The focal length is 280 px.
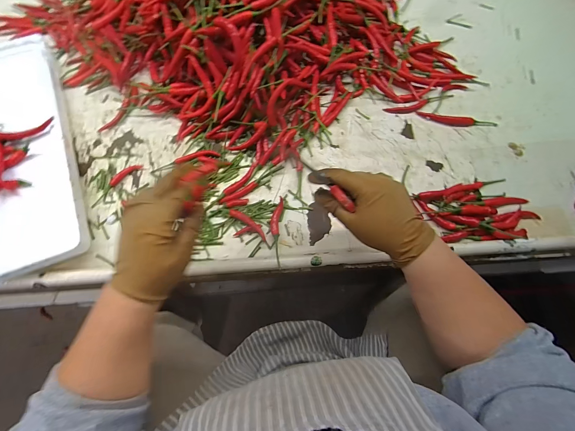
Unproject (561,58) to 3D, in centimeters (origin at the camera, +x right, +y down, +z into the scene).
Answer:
(54.3, -31.1, 55.6)

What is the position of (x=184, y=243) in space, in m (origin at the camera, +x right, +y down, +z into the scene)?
(-0.101, 0.027, 0.276)

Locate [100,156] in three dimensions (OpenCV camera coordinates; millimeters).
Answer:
(-312, -99, 468)

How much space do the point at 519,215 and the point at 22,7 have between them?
99.8cm

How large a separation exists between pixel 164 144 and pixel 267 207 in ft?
0.692

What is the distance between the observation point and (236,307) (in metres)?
1.163

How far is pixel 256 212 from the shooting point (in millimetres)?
439

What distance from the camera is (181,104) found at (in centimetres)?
48.2

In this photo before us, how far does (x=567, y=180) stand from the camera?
1.741ft

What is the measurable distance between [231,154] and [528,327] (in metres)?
0.459

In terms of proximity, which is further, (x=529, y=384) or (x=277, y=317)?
(x=277, y=317)

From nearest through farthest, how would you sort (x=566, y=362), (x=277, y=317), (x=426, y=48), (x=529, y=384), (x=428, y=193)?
(x=529, y=384), (x=566, y=362), (x=428, y=193), (x=426, y=48), (x=277, y=317)

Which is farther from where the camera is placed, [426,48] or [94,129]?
[426,48]

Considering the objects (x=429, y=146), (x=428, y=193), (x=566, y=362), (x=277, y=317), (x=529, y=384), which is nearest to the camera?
(x=529, y=384)

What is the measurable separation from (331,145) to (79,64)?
48.1 centimetres

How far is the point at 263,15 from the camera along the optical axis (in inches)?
17.80

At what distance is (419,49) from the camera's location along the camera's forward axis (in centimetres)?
55.2

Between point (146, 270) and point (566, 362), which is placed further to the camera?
point (566, 362)

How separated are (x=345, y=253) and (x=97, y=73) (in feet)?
1.768

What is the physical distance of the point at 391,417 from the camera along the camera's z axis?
225 millimetres

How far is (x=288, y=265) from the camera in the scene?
40.2 centimetres

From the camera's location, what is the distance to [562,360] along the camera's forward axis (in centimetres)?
28.3

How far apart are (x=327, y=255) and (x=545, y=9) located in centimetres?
76.0
